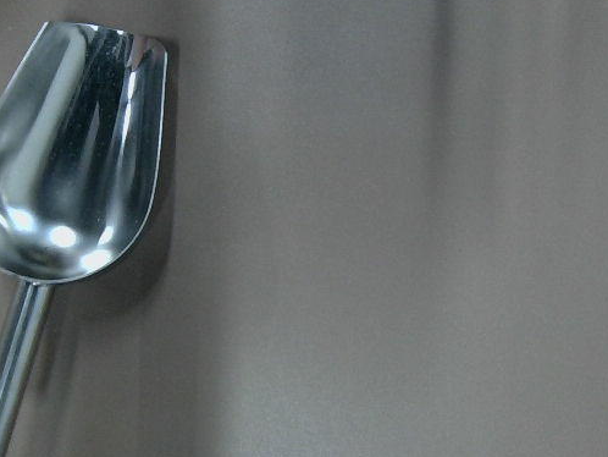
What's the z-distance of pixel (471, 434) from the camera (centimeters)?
That's 25.0 centimeters.
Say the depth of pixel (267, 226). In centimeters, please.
About 25.1 centimeters from the camera.
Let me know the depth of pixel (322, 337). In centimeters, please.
Depth: 25.0 centimeters.
